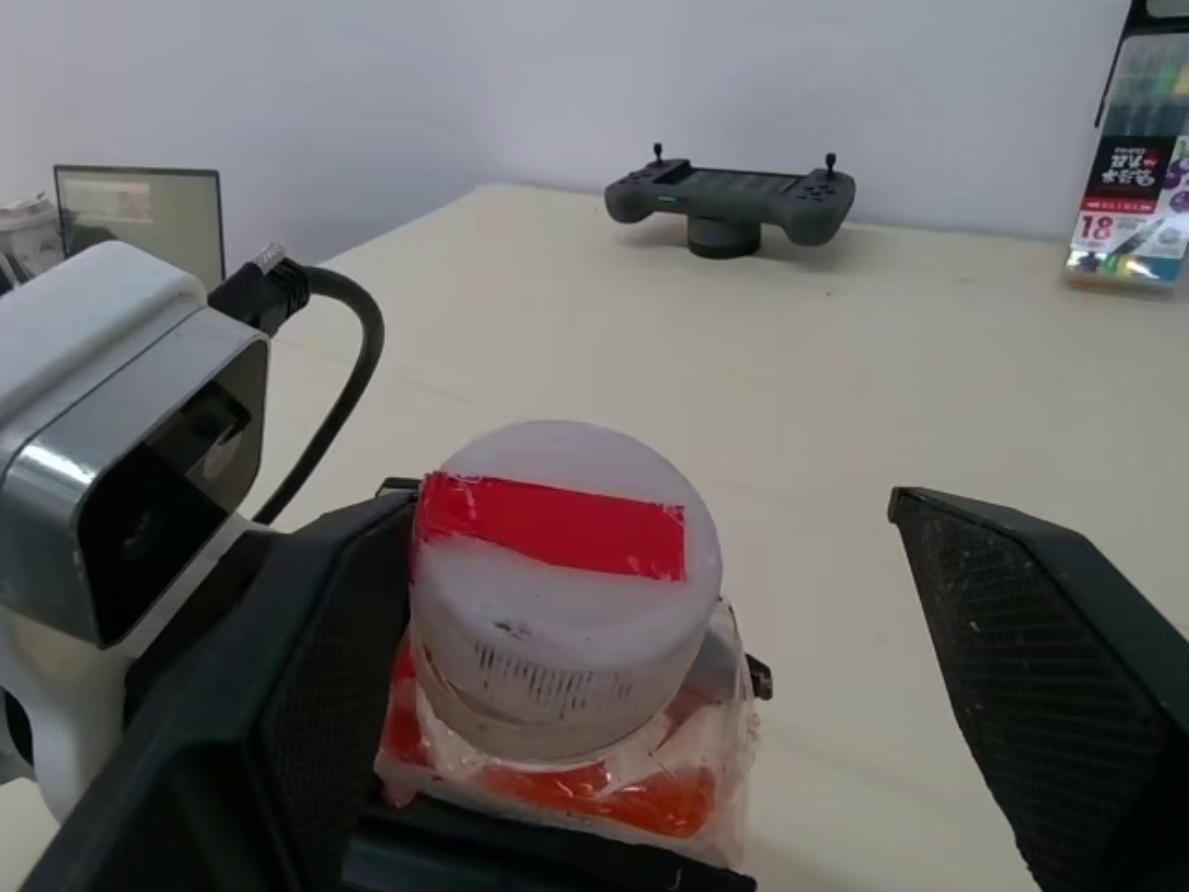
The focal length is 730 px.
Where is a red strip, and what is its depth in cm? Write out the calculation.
Position in the image: (563, 528)
Edge pixels: (420, 505), (684, 546)
Span in the image = sqrt((684 - 420)^2 + (546 - 505)^2) = 267 px
True span: about 3.3 cm
Depth = focal length * true span / span in the image = 730 * 3.3 / 267 = 9.0 cm
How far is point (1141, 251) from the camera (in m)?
0.499
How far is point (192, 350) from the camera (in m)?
0.104
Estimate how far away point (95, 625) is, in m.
0.099
